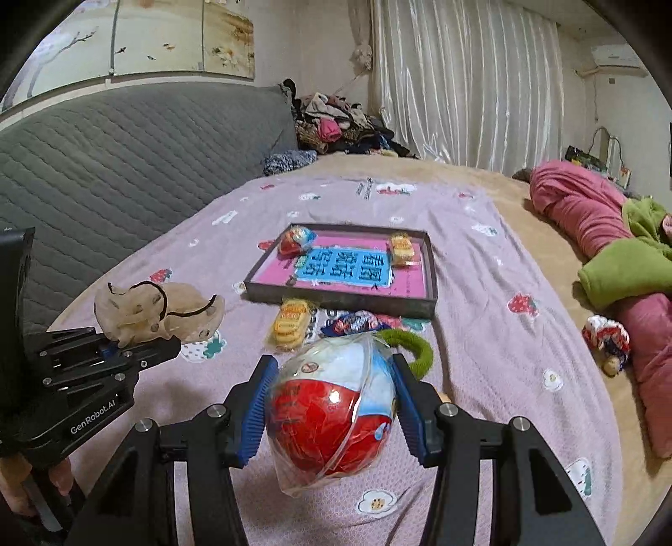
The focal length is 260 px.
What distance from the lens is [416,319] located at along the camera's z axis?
1.175ft

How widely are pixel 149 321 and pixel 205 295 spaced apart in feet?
0.98

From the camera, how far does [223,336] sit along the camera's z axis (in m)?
0.34

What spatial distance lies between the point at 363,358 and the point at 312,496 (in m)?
0.17

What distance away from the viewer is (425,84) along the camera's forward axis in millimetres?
1721

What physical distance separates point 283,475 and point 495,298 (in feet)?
1.33

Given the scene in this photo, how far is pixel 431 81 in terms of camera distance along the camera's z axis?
168.8cm

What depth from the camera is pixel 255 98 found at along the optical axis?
1.12 meters

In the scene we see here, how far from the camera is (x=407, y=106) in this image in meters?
1.91

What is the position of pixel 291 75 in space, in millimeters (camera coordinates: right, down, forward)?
(-402, -2075, 1778)

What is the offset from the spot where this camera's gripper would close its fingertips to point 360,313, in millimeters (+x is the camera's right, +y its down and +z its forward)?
(35, -10, 213)

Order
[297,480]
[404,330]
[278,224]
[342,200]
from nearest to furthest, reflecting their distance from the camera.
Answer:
[297,480], [404,330], [278,224], [342,200]

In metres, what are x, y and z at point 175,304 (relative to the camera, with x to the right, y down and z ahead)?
(-0.111, 0.007, 0.156)

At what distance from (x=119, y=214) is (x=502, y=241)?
40.98 inches

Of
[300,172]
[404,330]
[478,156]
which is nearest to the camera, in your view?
[404,330]

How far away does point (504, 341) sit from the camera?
290mm

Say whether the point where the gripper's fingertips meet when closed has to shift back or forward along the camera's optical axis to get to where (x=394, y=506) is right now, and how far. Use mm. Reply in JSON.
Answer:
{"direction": "forward", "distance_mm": 29}

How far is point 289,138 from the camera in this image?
149.8cm

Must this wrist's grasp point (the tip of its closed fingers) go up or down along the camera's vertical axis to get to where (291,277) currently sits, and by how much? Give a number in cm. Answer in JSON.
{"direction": "up", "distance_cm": 6.6}

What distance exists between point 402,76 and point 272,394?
9.024 ft

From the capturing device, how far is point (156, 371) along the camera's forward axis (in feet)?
0.91

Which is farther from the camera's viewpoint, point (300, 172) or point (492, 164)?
point (492, 164)

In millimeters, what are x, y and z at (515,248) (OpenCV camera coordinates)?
(430, -106, 492)

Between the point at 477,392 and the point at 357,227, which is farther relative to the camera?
the point at 357,227

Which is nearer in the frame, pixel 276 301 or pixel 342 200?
pixel 276 301

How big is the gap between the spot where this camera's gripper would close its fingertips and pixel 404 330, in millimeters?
202

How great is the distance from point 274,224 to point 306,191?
257mm
